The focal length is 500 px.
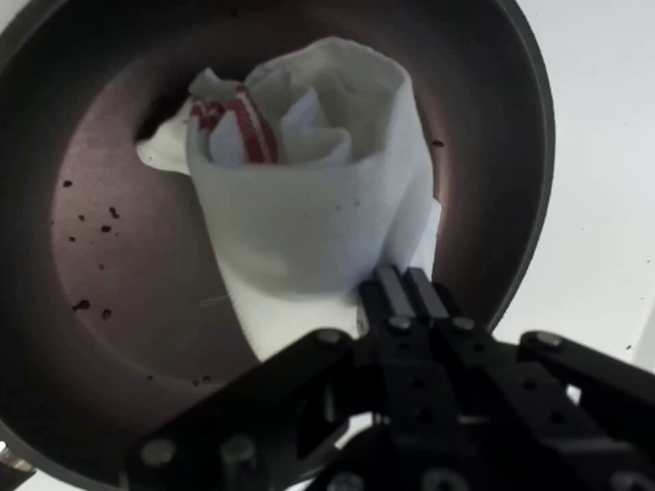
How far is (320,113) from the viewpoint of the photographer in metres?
0.170

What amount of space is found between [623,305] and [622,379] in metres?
0.464

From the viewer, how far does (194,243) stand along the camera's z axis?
27.7cm

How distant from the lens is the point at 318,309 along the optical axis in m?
0.166

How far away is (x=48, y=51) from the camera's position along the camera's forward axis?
180 millimetres

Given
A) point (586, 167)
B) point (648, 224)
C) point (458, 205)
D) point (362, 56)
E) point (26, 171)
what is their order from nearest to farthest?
point (362, 56)
point (26, 171)
point (458, 205)
point (586, 167)
point (648, 224)

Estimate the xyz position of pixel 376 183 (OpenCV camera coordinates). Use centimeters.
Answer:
(1.5, -1.9, 15.3)

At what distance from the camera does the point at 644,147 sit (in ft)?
1.360

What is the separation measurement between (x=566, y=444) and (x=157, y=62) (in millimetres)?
221

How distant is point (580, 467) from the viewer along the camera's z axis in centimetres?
7.7

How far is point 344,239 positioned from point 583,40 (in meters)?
0.277

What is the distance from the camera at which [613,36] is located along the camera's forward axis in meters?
0.347

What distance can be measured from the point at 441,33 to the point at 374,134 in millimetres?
122

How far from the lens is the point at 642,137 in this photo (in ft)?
1.337

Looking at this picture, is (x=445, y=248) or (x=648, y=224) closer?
(x=445, y=248)

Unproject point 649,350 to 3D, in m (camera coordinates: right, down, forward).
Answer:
(0.348, 0.113, 0.558)

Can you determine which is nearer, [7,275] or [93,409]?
[7,275]

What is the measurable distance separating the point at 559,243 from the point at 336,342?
0.356 metres

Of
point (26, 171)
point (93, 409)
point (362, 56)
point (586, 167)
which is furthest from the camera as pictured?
point (586, 167)

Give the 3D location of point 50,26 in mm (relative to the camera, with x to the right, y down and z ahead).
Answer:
(-95, -75, 167)

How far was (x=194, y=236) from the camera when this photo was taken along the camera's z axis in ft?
0.904

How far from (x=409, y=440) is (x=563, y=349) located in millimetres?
58

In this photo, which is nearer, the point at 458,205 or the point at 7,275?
the point at 7,275
